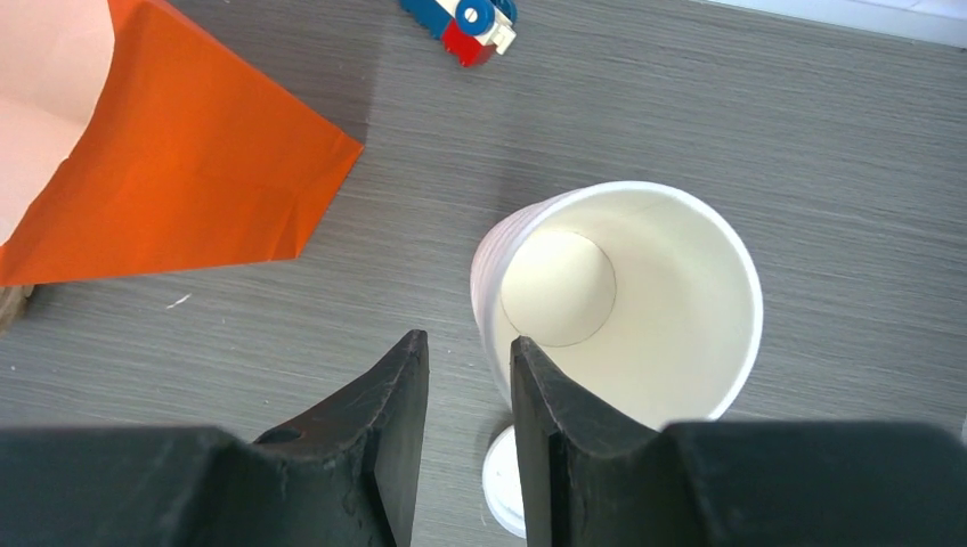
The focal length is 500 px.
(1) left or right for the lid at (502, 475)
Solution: right
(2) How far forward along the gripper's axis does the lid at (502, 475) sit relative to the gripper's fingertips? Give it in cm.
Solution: 5.0 cm
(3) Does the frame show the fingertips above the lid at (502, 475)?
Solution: yes
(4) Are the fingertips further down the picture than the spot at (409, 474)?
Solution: no
